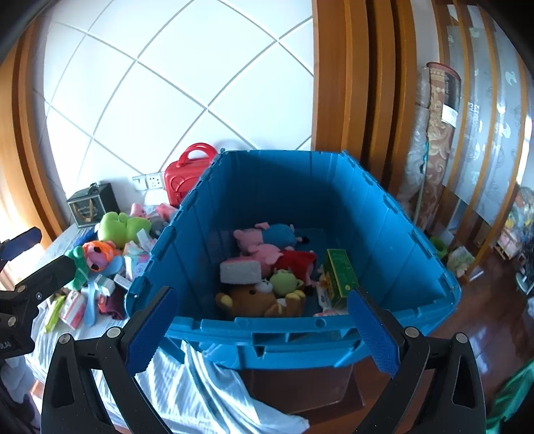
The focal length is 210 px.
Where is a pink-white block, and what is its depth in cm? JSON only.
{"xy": [240, 271], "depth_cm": 43.5}
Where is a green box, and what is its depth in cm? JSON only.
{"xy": [340, 277], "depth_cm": 44.9}
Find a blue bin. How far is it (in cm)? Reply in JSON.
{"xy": [401, 240], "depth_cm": 30.4}
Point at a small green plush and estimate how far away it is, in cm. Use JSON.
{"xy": [284, 282], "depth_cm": 46.7}
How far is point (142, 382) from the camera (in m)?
0.313
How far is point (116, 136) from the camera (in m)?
0.711
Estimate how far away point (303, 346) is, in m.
0.195
